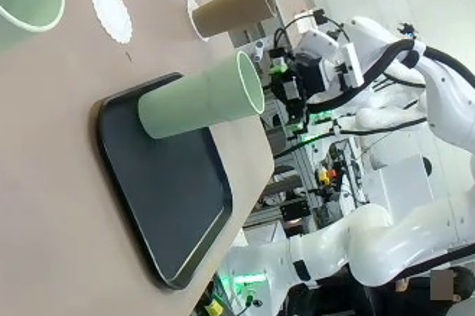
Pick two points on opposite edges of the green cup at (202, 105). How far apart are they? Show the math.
True span ≈ 7.1 cm
Edges: (189, 75), (211, 124)
Apparent span = √((211 - 189)² + (124 - 75)²) = 54 px
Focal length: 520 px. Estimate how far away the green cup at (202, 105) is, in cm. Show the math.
Distance = focal length · true span / apparent span = 520 · 7.1 / 54 = 68.4 cm
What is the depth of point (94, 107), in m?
0.63
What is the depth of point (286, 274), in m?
1.18
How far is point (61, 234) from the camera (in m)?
0.50
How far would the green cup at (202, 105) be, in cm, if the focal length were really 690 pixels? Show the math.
Distance = focal length · true span / apparent span = 690 · 7.1 / 54 = 90.7 cm
